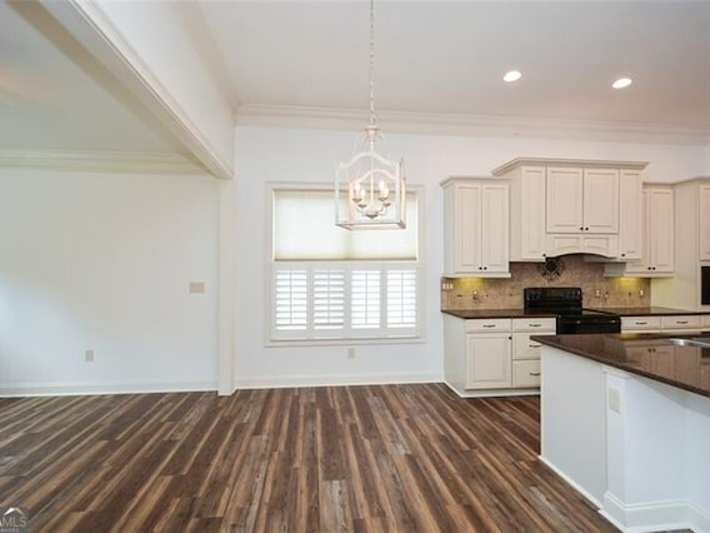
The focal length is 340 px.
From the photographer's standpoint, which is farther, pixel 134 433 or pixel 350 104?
pixel 350 104

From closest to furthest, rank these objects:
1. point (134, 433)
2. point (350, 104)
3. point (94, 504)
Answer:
point (94, 504) → point (134, 433) → point (350, 104)

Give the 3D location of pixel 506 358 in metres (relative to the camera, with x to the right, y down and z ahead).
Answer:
(1.78, 1.08, 4.01)

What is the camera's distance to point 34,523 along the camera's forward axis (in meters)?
2.00

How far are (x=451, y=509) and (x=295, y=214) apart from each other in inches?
136

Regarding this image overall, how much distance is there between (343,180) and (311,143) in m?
0.65

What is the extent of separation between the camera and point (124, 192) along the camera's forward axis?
4.23m

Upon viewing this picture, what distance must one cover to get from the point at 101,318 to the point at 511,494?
4.67m

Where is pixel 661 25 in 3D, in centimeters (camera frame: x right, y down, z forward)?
(252, -197, 283)

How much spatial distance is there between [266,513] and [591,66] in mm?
4720

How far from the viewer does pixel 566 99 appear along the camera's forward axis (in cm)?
408

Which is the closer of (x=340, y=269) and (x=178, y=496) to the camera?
(x=178, y=496)

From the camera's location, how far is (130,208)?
4238 millimetres

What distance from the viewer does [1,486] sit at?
2.34m

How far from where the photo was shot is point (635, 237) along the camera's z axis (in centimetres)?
431

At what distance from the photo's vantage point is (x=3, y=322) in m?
4.01

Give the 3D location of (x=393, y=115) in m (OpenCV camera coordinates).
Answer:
(0.49, -1.94, 4.38)

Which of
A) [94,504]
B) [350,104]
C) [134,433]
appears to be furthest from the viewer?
[350,104]

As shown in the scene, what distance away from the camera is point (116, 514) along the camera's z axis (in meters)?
2.08

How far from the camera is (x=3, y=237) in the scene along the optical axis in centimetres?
403

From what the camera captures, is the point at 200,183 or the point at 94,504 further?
the point at 200,183

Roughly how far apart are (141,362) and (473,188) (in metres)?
4.68

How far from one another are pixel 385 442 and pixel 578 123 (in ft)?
15.7
